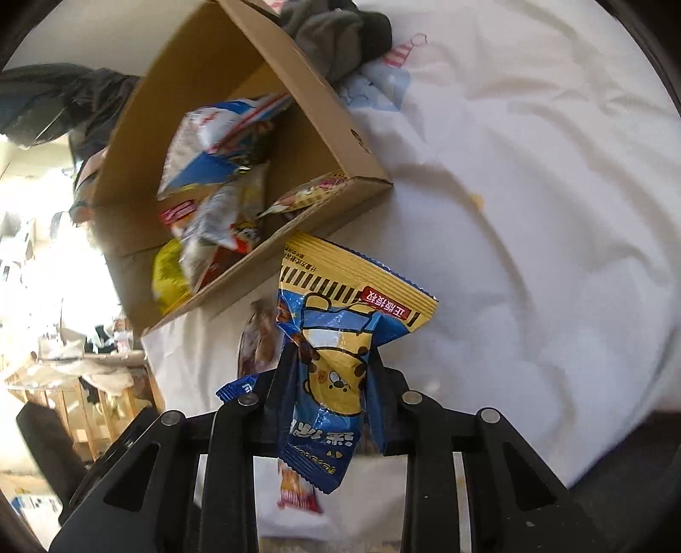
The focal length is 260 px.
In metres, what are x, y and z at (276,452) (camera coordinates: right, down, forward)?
(-0.015, 0.049, 0.063)

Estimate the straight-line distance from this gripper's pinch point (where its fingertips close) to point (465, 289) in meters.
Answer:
0.084

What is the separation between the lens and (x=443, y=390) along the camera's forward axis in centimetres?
13.8

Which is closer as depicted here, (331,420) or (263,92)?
(331,420)

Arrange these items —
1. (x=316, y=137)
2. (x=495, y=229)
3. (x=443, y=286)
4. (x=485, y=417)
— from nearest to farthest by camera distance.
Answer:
(x=485, y=417) < (x=495, y=229) < (x=443, y=286) < (x=316, y=137)

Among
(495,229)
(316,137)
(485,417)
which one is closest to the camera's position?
(485,417)

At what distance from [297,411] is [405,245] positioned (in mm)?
116

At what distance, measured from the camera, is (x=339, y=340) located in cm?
10.1

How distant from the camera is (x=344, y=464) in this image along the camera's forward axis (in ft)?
0.312

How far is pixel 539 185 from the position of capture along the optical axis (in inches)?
4.18

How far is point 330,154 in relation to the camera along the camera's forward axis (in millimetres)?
188

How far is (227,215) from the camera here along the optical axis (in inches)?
7.16

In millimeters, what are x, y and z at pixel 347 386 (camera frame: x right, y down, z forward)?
(7, 41, 98)

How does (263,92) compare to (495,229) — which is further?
(263,92)

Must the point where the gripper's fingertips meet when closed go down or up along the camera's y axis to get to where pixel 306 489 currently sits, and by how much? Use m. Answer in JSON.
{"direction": "down", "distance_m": 0.134}

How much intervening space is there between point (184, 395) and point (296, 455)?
316 mm

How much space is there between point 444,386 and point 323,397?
8.2 centimetres

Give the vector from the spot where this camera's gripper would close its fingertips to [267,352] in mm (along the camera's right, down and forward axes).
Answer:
(-54, 21, 81)

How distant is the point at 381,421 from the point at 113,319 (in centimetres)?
263.8

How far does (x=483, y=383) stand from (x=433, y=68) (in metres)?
0.228

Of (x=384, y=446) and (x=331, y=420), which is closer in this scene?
(x=384, y=446)

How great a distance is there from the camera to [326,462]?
0.313 ft

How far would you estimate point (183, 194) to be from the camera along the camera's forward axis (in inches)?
10.61

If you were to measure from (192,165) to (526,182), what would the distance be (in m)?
0.221

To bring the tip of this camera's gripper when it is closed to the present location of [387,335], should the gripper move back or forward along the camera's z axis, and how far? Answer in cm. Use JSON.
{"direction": "back", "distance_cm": 3.0}

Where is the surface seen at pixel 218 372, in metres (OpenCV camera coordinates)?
(-0.130, 0.104, 0.272)

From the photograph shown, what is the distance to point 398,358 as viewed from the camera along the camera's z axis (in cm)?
15.8
